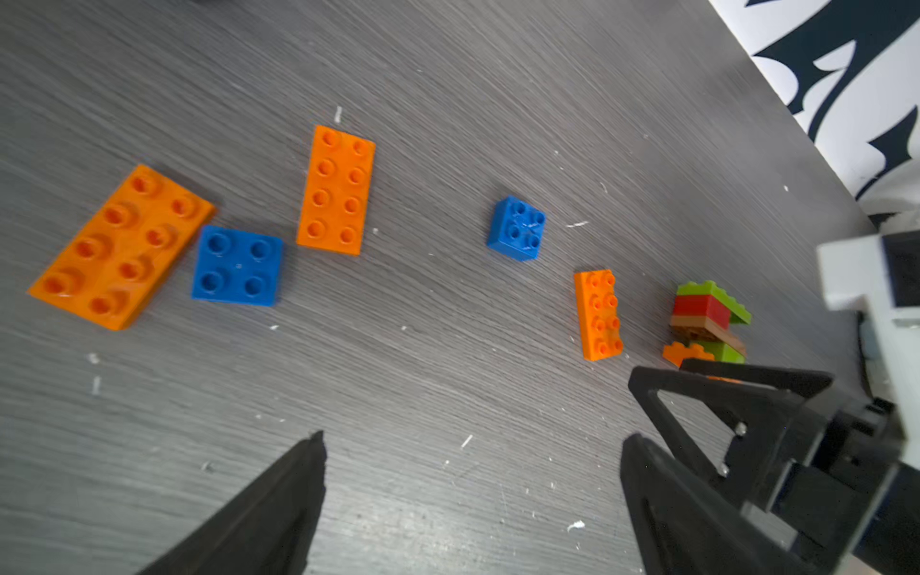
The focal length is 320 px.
Along where the gripper points, the separation between its tips and the lime green oblong brick located at 691,288 is 0.20 metres.
Looking down the gripper's axis, the fingertips are behind the orange plate located at 599,322 by 0.14 metres.
Measured from the fingertips, the small square blue lego brick located at 237,268 is 0.13 metres away.
To point straight at the orange brick located at 333,212, the robot's hand shifts in its camera picture up.
The horizontal offset in the image from the tool tip to the lime green oblong brick located at 691,288 is 0.20 metres right.
I need to move sideways to line up with the orange plate located at 599,322, and the move is 0.10 metres right.
The orange brick located at 333,212 has a depth from the camera of 0.18 metres.
